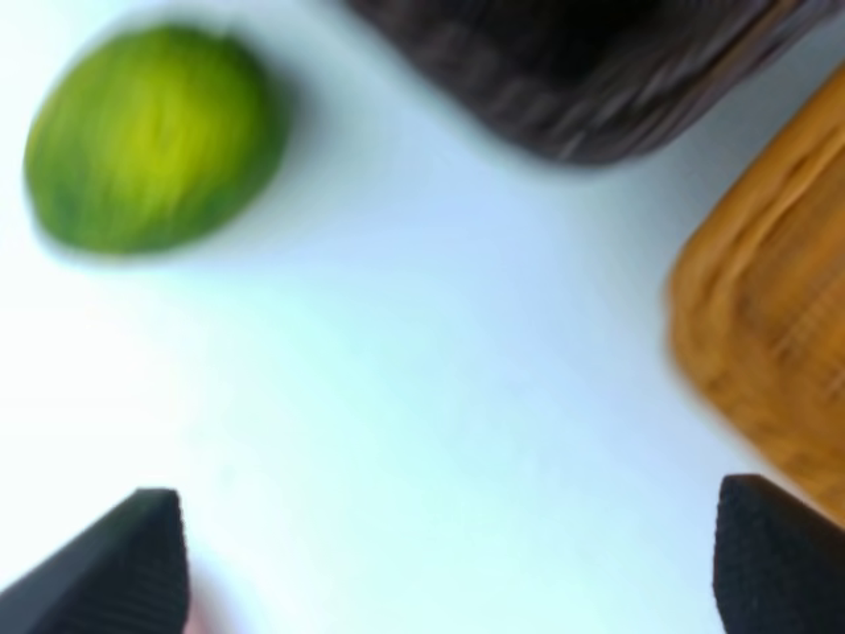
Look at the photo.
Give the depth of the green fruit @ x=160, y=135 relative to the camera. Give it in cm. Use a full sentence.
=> The green fruit @ x=160, y=135 lies at roughly 21.3 cm from the camera.
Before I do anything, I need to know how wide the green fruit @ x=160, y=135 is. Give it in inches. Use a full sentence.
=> The estimated width of the green fruit @ x=160, y=135 is 3.0 in.
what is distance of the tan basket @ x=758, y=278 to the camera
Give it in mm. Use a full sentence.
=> The distance from the camera to the tan basket @ x=758, y=278 is 280 mm.
